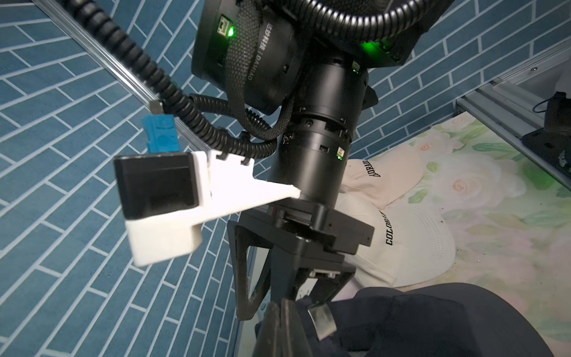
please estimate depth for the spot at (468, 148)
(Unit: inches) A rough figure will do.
The spot at (468, 148) sits about 18 inches away.
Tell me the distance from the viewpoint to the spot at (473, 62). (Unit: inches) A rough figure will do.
Looks like 20 inches.
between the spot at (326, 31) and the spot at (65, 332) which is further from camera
My answer is the spot at (65, 332).
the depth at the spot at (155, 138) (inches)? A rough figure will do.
That's 4 inches.
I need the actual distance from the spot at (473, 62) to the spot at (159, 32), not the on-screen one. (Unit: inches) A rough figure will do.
My estimate is 32 inches.
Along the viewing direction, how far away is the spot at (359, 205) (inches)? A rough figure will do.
Approximately 17 inches.
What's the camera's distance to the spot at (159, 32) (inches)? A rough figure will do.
It's about 21 inches away.
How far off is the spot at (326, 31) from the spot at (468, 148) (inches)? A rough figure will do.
Looks like 22 inches.
